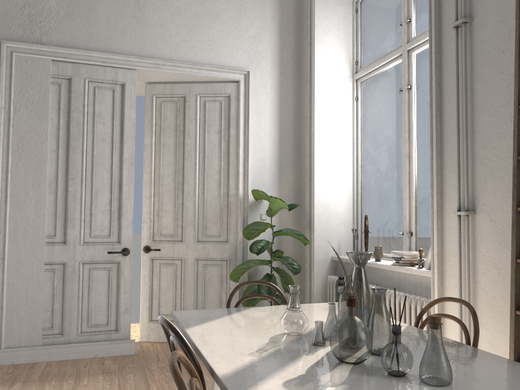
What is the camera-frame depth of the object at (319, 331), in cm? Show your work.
Edge pixels: (319, 320), (319, 345)
Physical span parallel to the image plane ≈ 10.7 cm
Span in the image = 345 - 320 = 25 px
Focal length ≈ 450 px
Distance from the camera = focal length * physical span / span in the image = 450 * 10.7 / 25 = 192.6 cm
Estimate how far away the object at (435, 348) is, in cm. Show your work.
Edge pixels: (436, 314), (435, 385)
Physical span parallel to the image plane ≈ 23.3 cm
Span in the image = sqrt((436 - 435)^2 + (385 - 314)^2) = 71 px
Distance from the camera = focal length * physical span / span in the image = 450 * 23.3 / 71 = 147.7 cm
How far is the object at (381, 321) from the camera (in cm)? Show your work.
Edge pixels: (373, 286), (380, 355)
Physical span parallel to the image plane ≈ 27.1 cm
Span in the image = sqrt((380 - 373)^2 + (355 - 286)^2) = 69 px
Distance from the camera = focal length * physical span / span in the image = 450 * 27.1 / 69 = 176.7 cm
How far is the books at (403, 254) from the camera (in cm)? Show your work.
Edge pixels: (384, 254), (418, 254)
Physical span parallel to the image plane ≈ 28.7 cm
Span in the image = 418 - 384 = 34 px
Distance from the camera = focal length * physical span / span in the image = 450 * 28.7 / 34 = 379.9 cm
